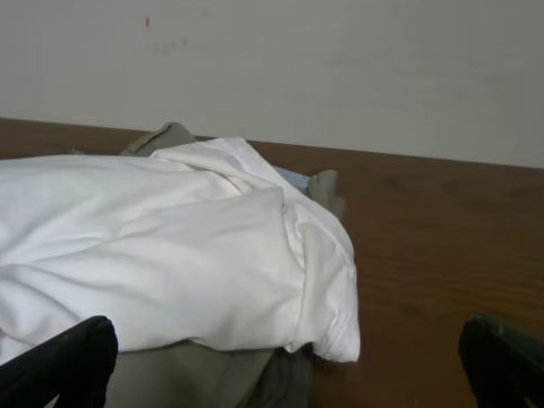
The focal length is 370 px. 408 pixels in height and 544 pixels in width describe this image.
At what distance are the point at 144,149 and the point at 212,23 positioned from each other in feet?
0.94

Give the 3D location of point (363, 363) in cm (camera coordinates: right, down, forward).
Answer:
(7.1, 12.3, 27.9)

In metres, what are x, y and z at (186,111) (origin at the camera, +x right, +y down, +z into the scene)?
(-0.137, -0.149, 0.600)

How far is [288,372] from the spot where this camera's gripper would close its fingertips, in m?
0.16

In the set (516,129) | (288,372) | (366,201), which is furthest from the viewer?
(516,129)

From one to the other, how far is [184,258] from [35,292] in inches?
2.82

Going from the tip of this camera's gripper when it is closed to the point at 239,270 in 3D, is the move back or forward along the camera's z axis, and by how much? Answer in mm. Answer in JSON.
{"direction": "forward", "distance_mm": 115}

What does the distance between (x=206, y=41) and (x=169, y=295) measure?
0.45 m

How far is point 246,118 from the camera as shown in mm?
601

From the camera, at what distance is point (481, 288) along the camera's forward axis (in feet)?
1.17

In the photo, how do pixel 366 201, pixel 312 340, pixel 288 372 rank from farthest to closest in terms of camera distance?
1. pixel 366 201
2. pixel 288 372
3. pixel 312 340

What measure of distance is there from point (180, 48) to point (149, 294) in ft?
1.50

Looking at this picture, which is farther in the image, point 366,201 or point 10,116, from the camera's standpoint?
point 10,116

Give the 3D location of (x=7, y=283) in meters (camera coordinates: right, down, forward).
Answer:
(-0.126, 0.038, 0.181)

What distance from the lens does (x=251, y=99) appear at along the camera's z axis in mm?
584

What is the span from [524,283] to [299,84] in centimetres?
40.1

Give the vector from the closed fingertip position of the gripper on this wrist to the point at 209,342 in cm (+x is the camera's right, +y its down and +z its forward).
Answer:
(-3.6, 3.7, 9.4)

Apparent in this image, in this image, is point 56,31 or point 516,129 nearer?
point 56,31

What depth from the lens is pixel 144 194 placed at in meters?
0.26

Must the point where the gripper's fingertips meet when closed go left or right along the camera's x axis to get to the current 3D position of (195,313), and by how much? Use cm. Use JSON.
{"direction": "left", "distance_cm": 4.3}

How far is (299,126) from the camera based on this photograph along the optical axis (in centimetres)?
60.3

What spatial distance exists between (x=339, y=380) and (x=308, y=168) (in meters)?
0.34

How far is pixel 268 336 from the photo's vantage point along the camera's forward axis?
202 mm

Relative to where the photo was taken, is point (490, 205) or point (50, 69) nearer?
point (490, 205)

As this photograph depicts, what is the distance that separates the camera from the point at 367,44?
533mm

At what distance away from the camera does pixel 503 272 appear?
0.38 metres

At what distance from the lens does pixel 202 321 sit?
0.19 metres
